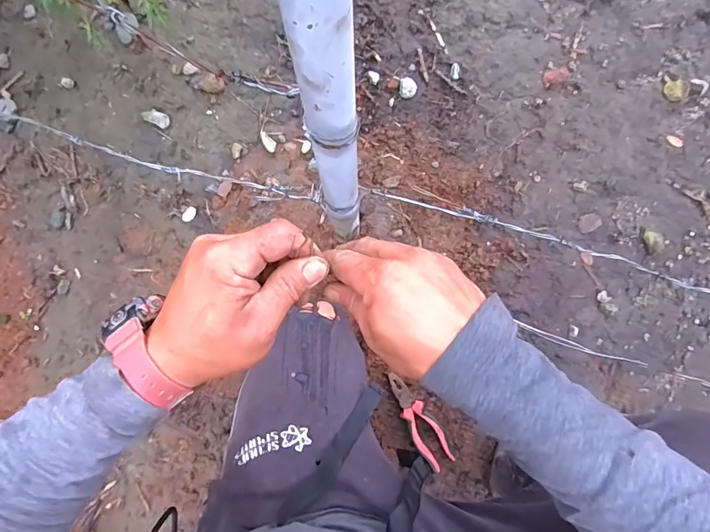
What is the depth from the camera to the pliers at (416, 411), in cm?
78.3
